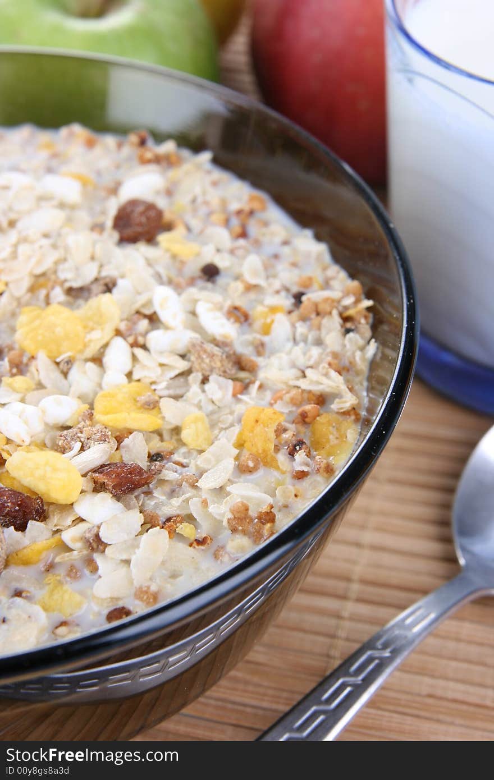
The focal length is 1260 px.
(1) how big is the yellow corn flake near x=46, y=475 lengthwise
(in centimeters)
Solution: 1.9 centimeters end to end.
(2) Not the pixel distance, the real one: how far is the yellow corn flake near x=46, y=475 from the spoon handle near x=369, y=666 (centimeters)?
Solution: Around 10.0 centimeters.
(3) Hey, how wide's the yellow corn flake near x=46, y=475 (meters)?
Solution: About 0.011 meters across.
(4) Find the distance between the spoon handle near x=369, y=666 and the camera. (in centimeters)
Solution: Roughly 32.9 centimeters.
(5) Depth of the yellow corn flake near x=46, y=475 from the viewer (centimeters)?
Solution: Estimated at 29.7 centimeters.
